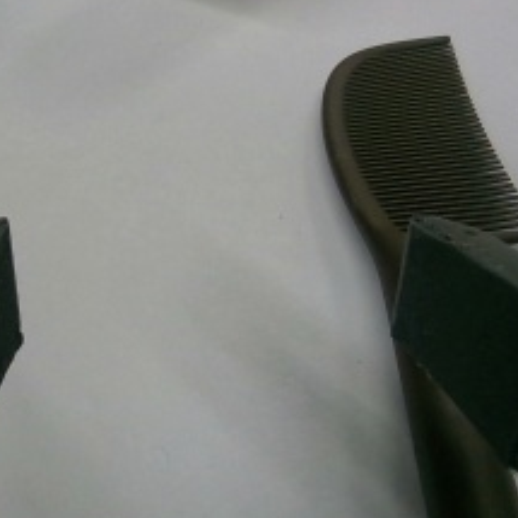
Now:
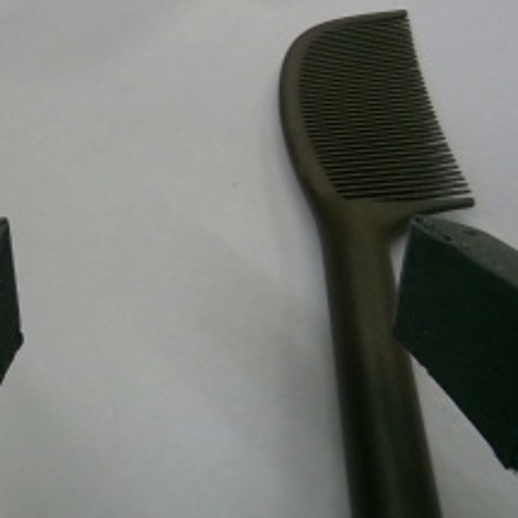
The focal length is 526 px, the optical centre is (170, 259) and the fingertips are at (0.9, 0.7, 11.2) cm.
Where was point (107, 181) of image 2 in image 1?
[143, 211]
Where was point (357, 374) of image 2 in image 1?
[430, 409]
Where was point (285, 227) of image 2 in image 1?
[337, 259]
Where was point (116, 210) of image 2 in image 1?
[155, 241]
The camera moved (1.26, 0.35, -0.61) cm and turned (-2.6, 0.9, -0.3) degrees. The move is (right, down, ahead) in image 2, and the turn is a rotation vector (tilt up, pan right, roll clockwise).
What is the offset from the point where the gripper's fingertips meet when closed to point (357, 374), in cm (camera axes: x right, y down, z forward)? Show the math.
Same point in image 1: (430, 409)
Lens distortion: small
With the camera's turn undone = (430, 409) rotated by (2.6, -0.9, 0.3) degrees = (416, 384)
Shift in x = 416 - 357 = 59 px
Pixels from centre = 416 - 170 = 246 px
Depth = (focal length * move right - pixels from centre * move ahead) / shift = (526 * 1.26 - 246 * (-0.61)) / 59 = (662.76 - (-150.06)) / 59 = 812.82 / 59 = 13.8 cm
Right of the camera = (x - centre x) * depth / focal length = (357 - 170) * 13.8 / 526 = 4.9 cm
Down from the camera = (y - centre y) * depth / focal length = (374 - 259) * 13.8 / 526 = 3.0 cm
Offset = (right, down, depth) - fingertips = (4.9, 3.0, 13.8) - (0.9, 0.7, 11.2) = (4.0, 2.3, 2.6) cm
Would the fingertips close on that exact spot? no
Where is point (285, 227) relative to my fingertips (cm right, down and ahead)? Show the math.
Same point in image 1: (337, 259)
Lens distortion: small
With the camera's turn undone = (337, 259) rotated by (2.6, -0.9, 0.3) degrees = (328, 236)
Shift in x = 328 - 285 = 43 px
Pixels from centre = 328 - 170 = 158 px
Depth = (focal length * move right - pixels from centre * move ahead) / shift = (526 * 1.26 - 158 * (-0.61)) / 43 = (662.76 - (-96.38)) / 43 = 759.14 / 43 = 17.7 cm
Right of the camera = (x - centre x) * depth / focal length = (285 - 170) * 17.7 / 526 = 3.9 cm
Down from the camera = (y - centre y) * depth / focal length = (227 - 259) * 17.7 / 526 = -1.1 cm
Offset = (right, down, depth) - fingertips = (3.9, -1.1, 17.7) - (0.9, 0.7, 11.2) = (3.0, -1.8, 6.5) cm
Would the fingertips close on that exact spot? no
